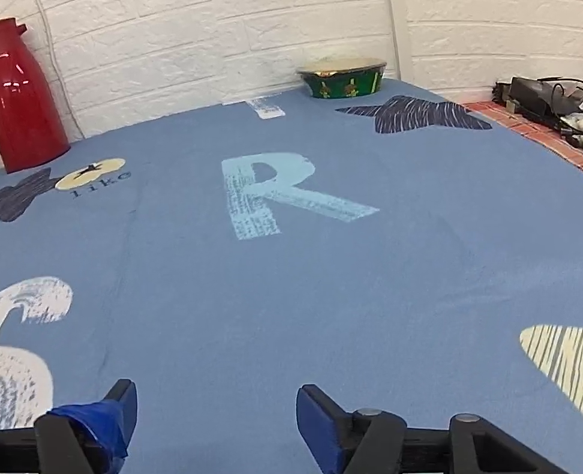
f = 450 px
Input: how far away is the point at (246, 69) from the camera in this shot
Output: The point at (246, 69) sits about 826 millimetres away.
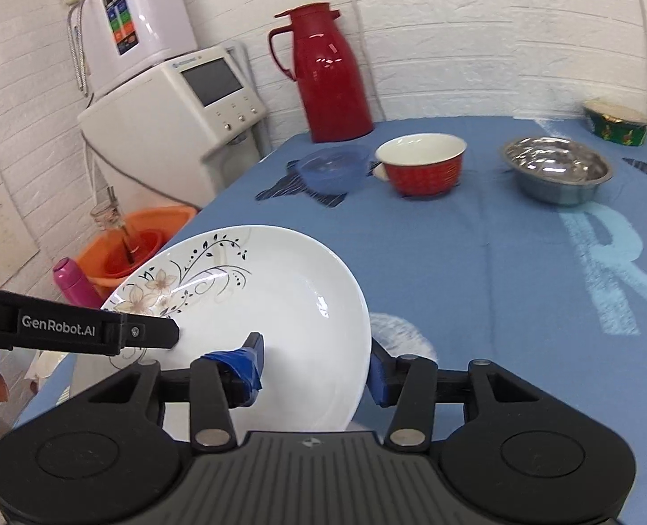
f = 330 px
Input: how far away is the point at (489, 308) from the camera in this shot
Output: The point at (489, 308) sits about 225 millimetres away.
